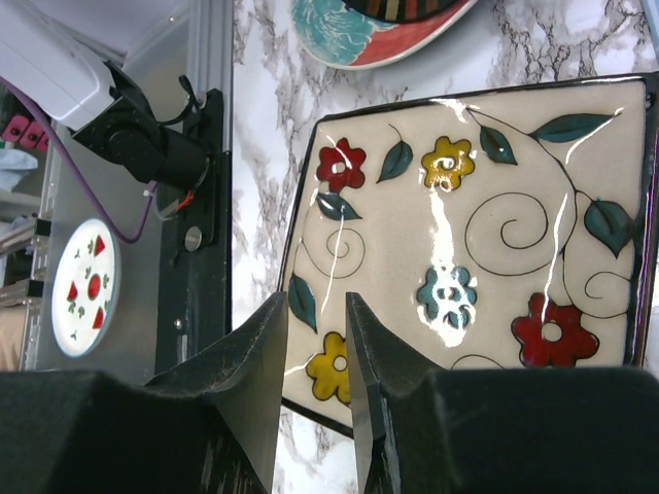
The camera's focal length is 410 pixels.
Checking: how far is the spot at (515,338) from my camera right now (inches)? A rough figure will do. Around 8 inches.
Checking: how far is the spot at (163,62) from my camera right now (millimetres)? Estimated at 609 millimetres.
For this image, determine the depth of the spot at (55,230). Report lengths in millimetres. Depth: 748 millimetres.
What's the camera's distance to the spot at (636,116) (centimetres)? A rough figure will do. Close to 19 centimetres.
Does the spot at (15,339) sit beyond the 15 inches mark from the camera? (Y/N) Y.
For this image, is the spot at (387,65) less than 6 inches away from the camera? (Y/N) N.
